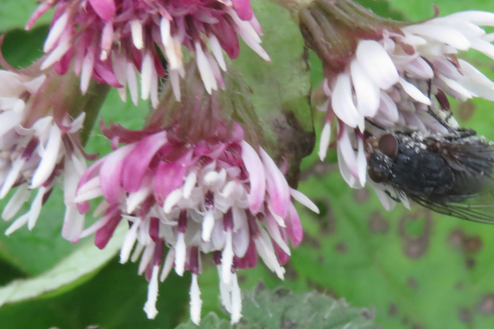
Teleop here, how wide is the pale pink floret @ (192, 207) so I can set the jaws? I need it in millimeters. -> It's about 11 millimeters across.
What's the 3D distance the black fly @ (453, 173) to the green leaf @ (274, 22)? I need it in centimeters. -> Approximately 1.3 centimeters.
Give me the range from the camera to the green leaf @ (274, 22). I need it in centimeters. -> Roughly 6.5 centimeters from the viewpoint.
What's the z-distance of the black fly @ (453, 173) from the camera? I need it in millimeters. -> Estimated at 62 millimeters.
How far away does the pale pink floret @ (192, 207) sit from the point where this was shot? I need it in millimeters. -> Somewhere near 55 millimeters.
